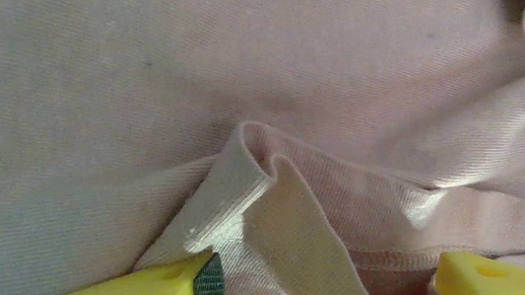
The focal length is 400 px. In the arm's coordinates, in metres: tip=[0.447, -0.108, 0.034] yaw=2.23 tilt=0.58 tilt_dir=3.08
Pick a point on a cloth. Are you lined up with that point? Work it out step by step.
Cloth: pixel (329, 83)
Going straight down, the gripper lands at: (329, 272)
Offset right in the picture ≈ 0.005 m
Offset up in the picture ≈ 0.046 m
Picture right, in the arm's axes = (cos(yaw), sin(yaw)) = (cos(2.23), sin(2.23)) = (-0.612, 0.790)
Picture up, in the arm's axes = (-sin(yaw), cos(yaw)) = (-0.790, -0.612)
Move = offset right · picture right + offset up · picture up = 0.005 · (-0.612, 0.790) + 0.046 · (-0.790, -0.612) = (-0.039, -0.024) m
Target = tip + move = (0.447, -0.108) + (-0.039, -0.024) = (0.408, -0.132) m
Distance to move = √((-0.039)² + (-0.024)²) = 0.046 m
Lined up (within 0.02 m)? 0.046 ≥ 0.02, so no
